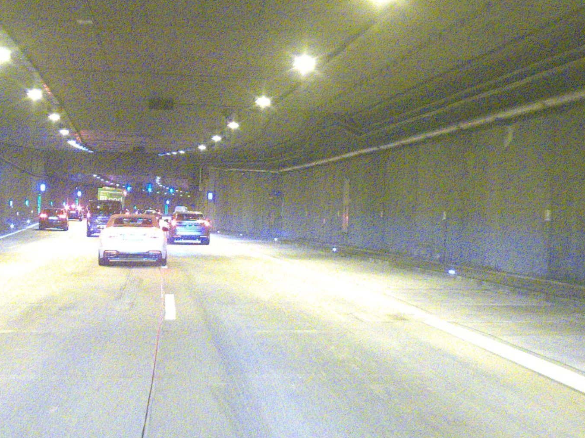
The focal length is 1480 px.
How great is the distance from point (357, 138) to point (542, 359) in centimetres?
4386

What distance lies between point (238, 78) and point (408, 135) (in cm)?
759

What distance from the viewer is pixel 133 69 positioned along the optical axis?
38155 mm

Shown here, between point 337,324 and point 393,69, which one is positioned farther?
point 393,69

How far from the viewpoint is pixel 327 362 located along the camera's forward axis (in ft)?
47.6

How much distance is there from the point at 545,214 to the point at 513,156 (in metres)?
3.20

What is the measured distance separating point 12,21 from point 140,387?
16648mm

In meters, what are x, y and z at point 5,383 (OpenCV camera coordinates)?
(-2.48, 1.41, 12.71)

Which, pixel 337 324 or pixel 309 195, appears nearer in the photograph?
pixel 337 324

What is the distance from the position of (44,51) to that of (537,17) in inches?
532

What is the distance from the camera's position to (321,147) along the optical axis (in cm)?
6625

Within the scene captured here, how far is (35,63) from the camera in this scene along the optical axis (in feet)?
123

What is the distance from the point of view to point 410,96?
41.9m

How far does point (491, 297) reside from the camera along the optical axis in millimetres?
25066

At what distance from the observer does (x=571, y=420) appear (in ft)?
34.8

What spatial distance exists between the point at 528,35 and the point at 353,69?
8.55 m

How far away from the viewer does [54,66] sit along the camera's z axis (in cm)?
3849

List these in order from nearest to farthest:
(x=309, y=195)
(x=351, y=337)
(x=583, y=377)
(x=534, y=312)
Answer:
(x=583, y=377)
(x=351, y=337)
(x=534, y=312)
(x=309, y=195)

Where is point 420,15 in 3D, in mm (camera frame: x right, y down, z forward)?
(2218, -3511, 25746)

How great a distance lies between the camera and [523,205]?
32.3 meters

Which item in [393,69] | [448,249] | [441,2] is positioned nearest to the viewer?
[441,2]

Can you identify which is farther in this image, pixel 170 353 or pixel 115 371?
pixel 170 353

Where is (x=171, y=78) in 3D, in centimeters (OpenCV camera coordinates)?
(-332, -382, 4027)
